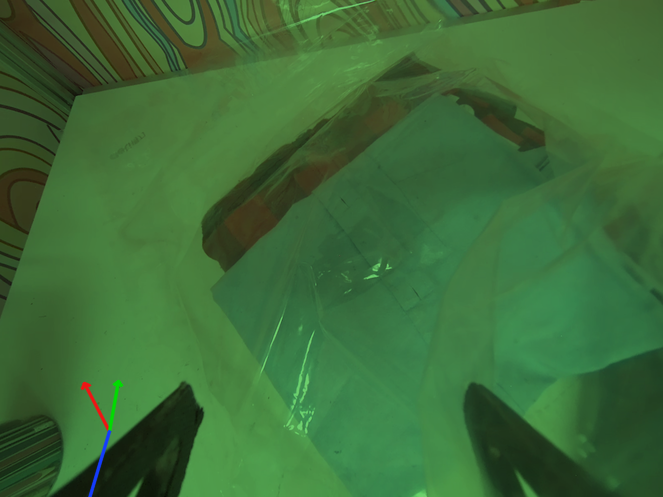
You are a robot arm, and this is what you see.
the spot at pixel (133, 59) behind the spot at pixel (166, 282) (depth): 4.5 inches
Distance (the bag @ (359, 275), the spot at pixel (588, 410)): 8.3 inches
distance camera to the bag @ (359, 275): 8.7 inches
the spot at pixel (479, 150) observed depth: 9.4 inches
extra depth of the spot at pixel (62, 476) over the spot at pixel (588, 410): 2.2 inches
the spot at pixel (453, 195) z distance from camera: 9.0 inches
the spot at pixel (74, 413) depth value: 11.8 inches
